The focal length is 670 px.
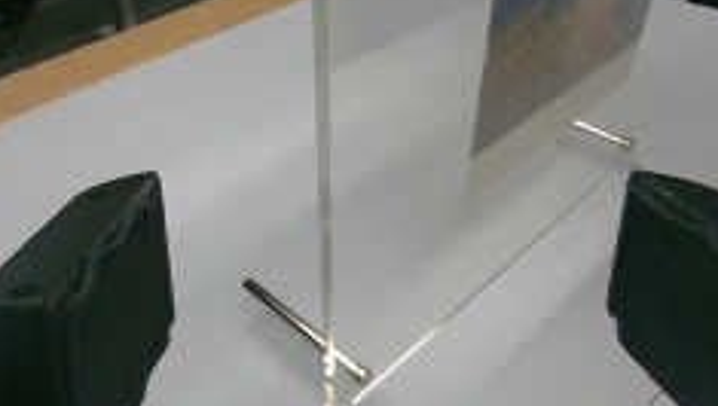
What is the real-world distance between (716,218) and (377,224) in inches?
4.88

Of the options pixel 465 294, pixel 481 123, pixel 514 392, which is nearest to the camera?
pixel 481 123

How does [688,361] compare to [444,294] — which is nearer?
[688,361]

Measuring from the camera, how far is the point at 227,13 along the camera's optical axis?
0.59 m

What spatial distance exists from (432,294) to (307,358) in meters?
0.06

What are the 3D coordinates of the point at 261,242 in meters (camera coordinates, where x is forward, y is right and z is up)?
(0.323, -0.048, -0.020)

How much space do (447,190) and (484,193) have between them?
3.2 centimetres

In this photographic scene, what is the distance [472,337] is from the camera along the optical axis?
27.8 cm

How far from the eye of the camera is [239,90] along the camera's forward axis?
17.57 inches

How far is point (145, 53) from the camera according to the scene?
532mm

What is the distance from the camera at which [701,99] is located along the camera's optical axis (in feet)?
1.46

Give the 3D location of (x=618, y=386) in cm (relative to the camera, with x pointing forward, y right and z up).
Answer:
(25.8, 10.2, -7.2)

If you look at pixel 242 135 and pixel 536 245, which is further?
pixel 242 135

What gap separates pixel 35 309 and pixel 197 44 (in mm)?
461

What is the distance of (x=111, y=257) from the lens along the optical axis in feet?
0.27

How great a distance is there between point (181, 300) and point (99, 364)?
22.1 cm

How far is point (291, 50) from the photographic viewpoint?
494 millimetres

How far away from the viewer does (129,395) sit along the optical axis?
3.43 inches

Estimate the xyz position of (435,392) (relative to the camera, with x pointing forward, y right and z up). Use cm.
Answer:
(25.6, 3.0, -7.4)

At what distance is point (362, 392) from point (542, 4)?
15.5cm

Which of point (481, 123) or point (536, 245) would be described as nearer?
point (481, 123)

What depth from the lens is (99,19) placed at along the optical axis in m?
2.09

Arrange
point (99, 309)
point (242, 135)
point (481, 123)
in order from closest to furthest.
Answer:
point (99, 309) → point (481, 123) → point (242, 135)
